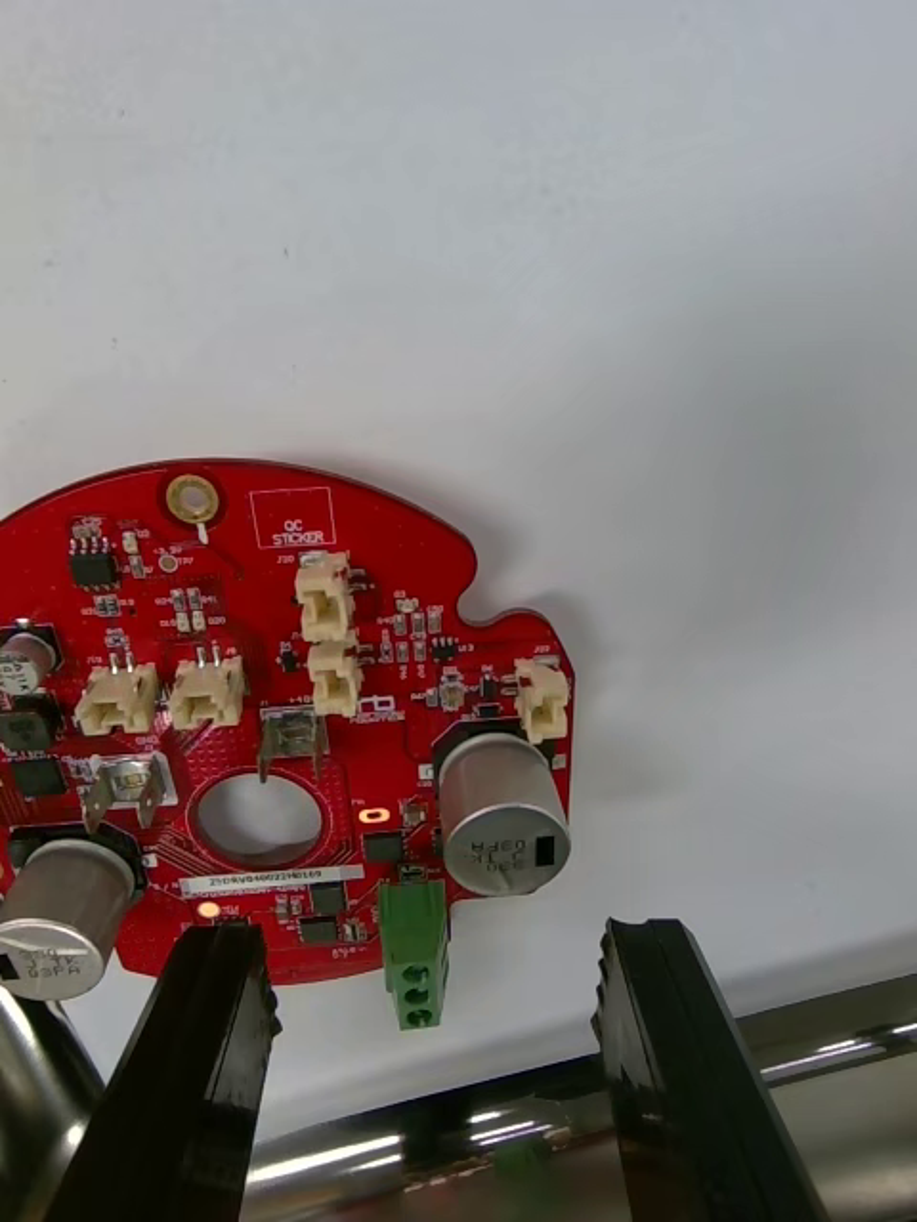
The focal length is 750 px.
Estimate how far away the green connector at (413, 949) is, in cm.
11.0
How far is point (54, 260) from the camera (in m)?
0.092
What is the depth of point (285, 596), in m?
0.093
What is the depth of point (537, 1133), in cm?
13.1
